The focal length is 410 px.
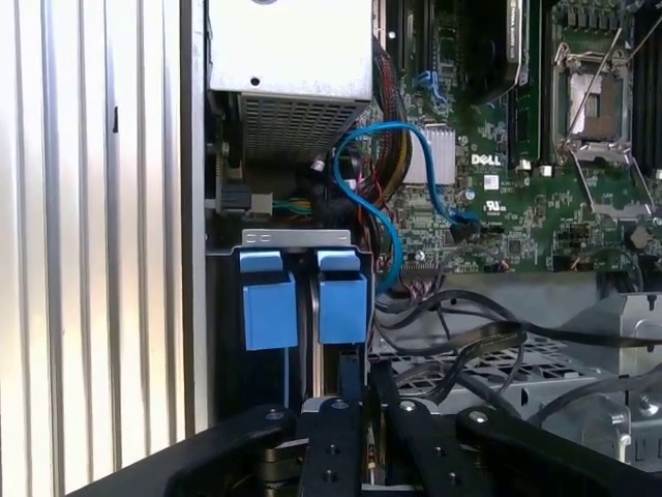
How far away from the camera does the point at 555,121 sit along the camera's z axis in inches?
13.44

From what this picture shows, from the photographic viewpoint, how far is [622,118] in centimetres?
35.6

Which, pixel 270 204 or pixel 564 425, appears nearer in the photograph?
pixel 270 204

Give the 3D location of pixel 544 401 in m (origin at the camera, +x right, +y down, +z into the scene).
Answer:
(0.135, 0.092, 0.255)

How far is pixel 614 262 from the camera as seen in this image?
1.184 ft

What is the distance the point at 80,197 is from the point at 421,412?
27.9 centimetres

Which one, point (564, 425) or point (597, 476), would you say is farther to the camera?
point (564, 425)

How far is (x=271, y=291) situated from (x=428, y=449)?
0.302 feet

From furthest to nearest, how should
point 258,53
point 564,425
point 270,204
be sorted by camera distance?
1. point 564,425
2. point 270,204
3. point 258,53

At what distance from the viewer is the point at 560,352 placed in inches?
12.41

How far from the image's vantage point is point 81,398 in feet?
0.94

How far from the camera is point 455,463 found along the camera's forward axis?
0.272 feet

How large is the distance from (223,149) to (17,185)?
0.20 m

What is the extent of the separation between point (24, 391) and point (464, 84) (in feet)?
1.29

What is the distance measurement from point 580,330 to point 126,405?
334 millimetres

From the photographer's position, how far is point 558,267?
34.7 centimetres

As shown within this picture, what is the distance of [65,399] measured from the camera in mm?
285

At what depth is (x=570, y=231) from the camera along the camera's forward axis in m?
0.34

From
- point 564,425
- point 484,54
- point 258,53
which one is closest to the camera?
point 258,53

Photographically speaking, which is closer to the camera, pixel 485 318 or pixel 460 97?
pixel 460 97

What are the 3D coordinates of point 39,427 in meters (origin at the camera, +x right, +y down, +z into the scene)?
(-0.202, 0.120, 0.281)

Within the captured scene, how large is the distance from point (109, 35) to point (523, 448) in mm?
345

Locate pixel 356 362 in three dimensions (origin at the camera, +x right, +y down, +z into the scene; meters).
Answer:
(0.011, 0.046, 0.172)
